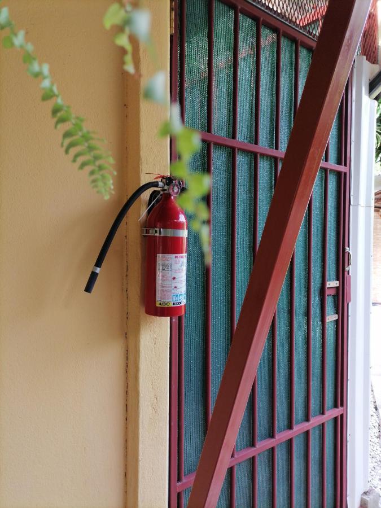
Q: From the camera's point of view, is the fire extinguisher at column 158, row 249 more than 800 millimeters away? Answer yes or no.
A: Yes
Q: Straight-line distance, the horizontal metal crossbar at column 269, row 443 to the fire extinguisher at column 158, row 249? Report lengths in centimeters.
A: 92.7 centimeters
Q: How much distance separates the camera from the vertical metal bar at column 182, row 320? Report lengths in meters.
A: 1.598 meters
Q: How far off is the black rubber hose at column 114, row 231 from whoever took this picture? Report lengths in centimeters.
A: 135.8 centimeters
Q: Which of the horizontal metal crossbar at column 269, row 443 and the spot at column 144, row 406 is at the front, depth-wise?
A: The spot at column 144, row 406
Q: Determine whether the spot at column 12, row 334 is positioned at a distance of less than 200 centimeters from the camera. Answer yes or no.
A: Yes
